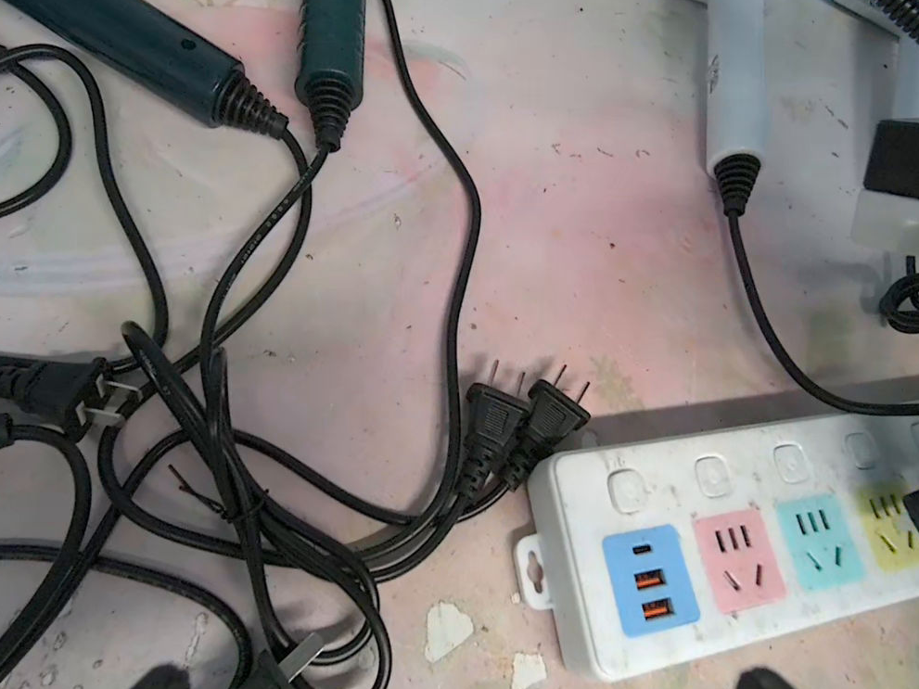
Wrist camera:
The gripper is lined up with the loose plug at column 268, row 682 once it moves 6.3cm to the left and 9.9cm down.
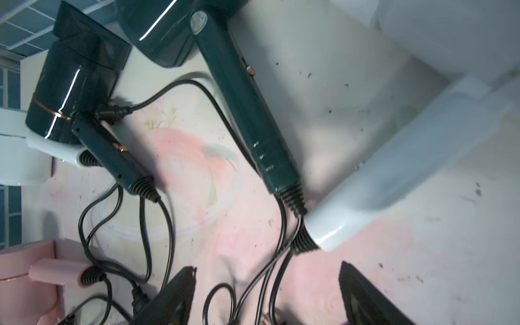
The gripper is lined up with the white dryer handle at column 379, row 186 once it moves 7.7cm to the right and 2.4cm up.
